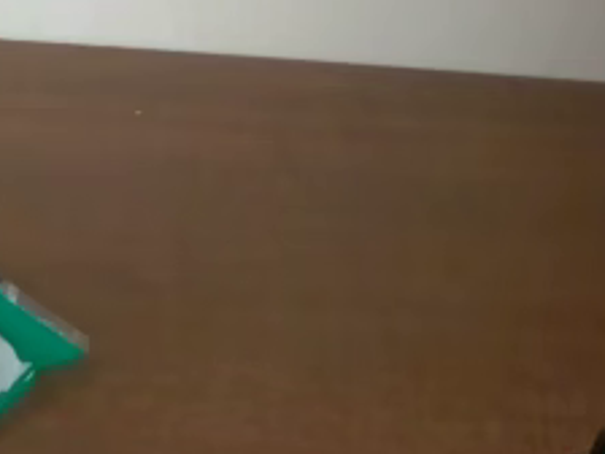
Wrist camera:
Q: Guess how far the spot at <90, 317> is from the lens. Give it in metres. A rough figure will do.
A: From the lens, the spot at <90, 317> is about 0.37 m away.
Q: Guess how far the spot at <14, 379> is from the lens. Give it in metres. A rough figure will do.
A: From the lens, the spot at <14, 379> is about 0.31 m away.
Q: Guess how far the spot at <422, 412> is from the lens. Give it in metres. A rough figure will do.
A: From the lens, the spot at <422, 412> is about 0.36 m away.
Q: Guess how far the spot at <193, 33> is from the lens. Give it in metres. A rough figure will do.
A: From the lens, the spot at <193, 33> is about 0.61 m away.
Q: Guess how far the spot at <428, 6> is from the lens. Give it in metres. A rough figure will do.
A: From the lens, the spot at <428, 6> is about 0.62 m away.
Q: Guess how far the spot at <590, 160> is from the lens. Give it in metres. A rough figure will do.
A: From the lens, the spot at <590, 160> is about 0.57 m away.
